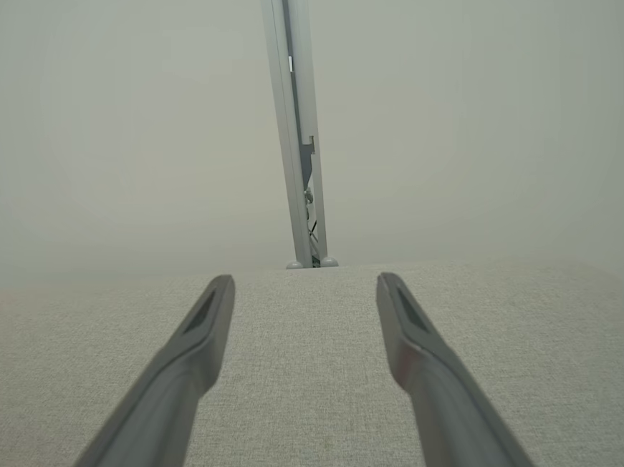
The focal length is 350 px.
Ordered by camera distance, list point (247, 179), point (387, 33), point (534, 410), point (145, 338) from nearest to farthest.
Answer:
point (534, 410), point (145, 338), point (387, 33), point (247, 179)

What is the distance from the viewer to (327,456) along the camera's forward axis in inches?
8.11

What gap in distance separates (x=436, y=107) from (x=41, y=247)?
2.850 ft

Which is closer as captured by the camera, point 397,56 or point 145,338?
point 145,338

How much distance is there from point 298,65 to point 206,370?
2.117 ft

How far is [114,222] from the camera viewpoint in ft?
2.42

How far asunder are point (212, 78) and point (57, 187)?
400mm

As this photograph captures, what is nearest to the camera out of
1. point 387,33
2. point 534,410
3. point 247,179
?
point 534,410

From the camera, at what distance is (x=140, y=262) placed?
2.527ft

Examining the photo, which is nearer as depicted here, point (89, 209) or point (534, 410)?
point (534, 410)

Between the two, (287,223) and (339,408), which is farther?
(287,223)

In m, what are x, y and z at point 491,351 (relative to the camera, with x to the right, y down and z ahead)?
(0.145, 0.096, 0.283)

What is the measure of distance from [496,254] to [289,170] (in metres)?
0.45

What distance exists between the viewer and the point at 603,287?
1.202ft

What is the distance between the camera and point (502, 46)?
1.967 ft

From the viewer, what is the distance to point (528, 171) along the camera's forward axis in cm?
66.7

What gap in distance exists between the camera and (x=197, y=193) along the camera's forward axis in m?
0.71

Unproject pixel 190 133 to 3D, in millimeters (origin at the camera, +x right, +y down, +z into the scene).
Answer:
(-230, -189, 671)

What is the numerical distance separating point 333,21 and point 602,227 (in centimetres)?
63.4

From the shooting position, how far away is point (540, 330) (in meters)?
0.31

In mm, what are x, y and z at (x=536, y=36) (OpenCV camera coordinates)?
(364, -319, 591)

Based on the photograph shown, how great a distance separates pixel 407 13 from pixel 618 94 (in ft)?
1.26

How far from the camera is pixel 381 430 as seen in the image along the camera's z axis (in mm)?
220
